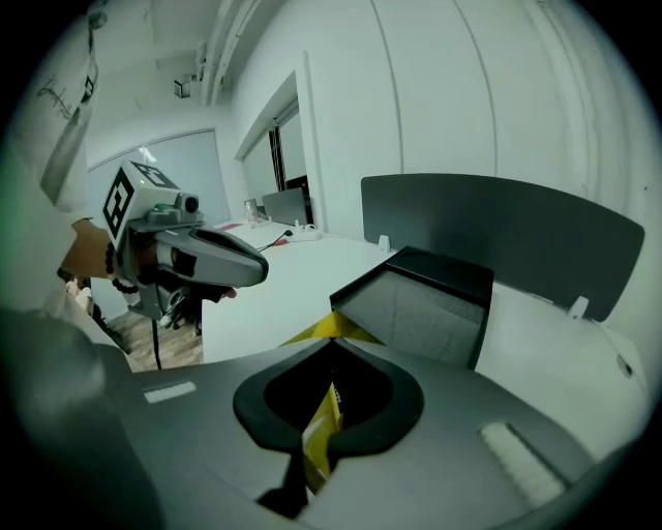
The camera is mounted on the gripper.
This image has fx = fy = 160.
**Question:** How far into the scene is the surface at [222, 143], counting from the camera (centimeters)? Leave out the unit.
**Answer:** 190.2

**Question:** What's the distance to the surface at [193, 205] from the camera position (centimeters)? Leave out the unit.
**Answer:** 13.7

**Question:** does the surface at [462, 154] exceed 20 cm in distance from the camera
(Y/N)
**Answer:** Y.

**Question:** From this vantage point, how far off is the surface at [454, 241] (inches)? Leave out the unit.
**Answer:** 13.5

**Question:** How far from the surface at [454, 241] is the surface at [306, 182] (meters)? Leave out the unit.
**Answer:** 1.150

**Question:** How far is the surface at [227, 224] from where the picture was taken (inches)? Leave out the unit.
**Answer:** 76.2

